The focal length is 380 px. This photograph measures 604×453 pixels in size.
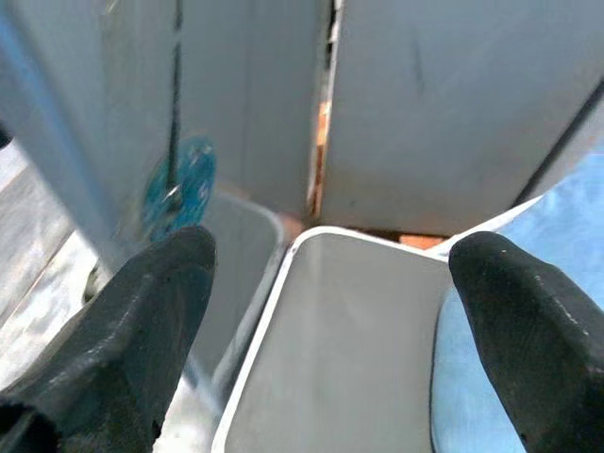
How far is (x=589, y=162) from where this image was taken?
349mm

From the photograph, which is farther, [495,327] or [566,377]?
[495,327]

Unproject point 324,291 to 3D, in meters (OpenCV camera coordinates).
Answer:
(0.032, 0.096, 0.528)

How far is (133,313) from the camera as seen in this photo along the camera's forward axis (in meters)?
0.063

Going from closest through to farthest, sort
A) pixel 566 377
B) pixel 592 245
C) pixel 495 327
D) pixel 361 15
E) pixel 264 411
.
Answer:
pixel 566 377
pixel 495 327
pixel 592 245
pixel 264 411
pixel 361 15

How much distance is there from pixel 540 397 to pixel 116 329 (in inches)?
2.89

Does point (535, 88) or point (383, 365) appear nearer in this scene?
point (383, 365)

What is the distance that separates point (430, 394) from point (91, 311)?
43.8 cm

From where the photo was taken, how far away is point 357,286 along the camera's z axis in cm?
53.6

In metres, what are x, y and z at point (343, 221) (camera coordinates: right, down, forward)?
(0.095, 0.000, 0.861)

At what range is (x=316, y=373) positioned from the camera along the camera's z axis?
45.4 centimetres

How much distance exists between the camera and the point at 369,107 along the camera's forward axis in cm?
64.1

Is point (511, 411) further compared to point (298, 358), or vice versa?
point (298, 358)

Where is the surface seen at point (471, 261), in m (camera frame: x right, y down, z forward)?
(0.042, 0.010, 0.093)

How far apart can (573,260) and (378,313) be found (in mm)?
247

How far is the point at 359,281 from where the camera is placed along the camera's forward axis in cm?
54.2

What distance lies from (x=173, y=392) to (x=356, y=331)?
0.436 meters

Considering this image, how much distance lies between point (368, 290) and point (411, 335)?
0.082m

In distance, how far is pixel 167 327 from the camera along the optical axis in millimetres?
72

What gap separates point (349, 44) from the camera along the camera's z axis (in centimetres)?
56.7

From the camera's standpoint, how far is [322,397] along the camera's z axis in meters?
0.437

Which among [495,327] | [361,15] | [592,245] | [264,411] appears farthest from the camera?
[361,15]

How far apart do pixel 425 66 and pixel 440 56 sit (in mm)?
25
